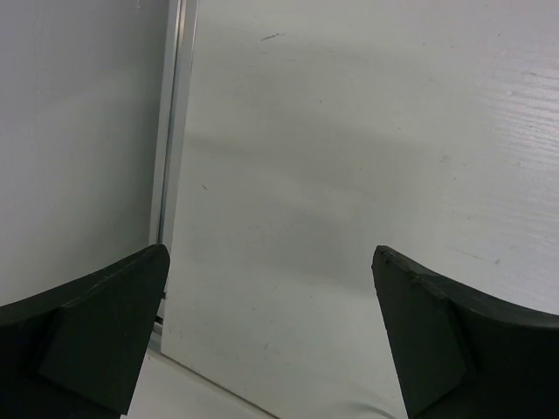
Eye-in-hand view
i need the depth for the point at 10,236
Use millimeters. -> Depth: 246 millimeters.
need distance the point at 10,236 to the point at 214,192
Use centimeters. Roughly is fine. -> Just about 15 centimeters.
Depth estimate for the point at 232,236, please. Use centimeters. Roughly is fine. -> Estimated at 24 centimeters.
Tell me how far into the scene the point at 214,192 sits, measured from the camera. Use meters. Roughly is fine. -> Maybe 0.24 meters.
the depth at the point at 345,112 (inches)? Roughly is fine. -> Its depth is about 7 inches.
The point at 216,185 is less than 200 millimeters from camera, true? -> No
